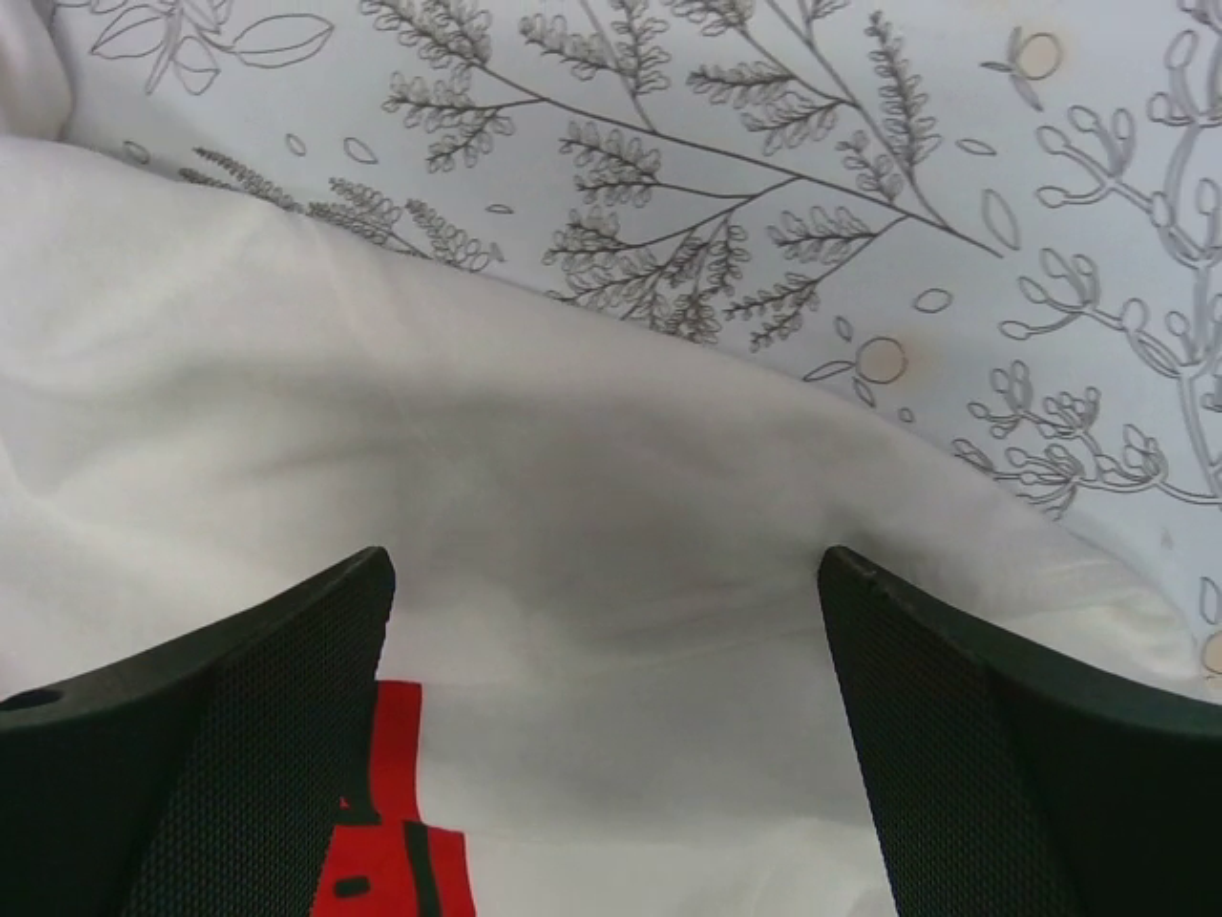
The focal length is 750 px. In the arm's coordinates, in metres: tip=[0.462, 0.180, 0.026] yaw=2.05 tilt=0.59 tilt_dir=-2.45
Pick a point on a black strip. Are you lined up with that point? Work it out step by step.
Black strip: at (413, 831)
Where the gripper would land: (610, 549)
Error right in the image ≈ -0.051 m
Error up in the image ≈ -0.084 m
Image right, in the arm's axes = (cos(yaw), sin(yaw)) = (cos(2.05), sin(2.05)) = (-0.461, 0.887)
Image up, in the arm's axes = (-sin(yaw), cos(yaw)) = (-0.887, -0.461)
Move = error right × image right + error up × image up = -0.051 × (-0.461, 0.887) + (-0.084) × (-0.887, -0.461) = (0.098, -0.007) m
Target = tip + move = (0.462, 0.180) + (0.098, -0.007) = (0.560, 0.173) m
Distance to move = √(0.098² + (-0.007)²) = 0.098 m
Lined up (within 0.02 m)? 0.098 ≥ 0.02, so no
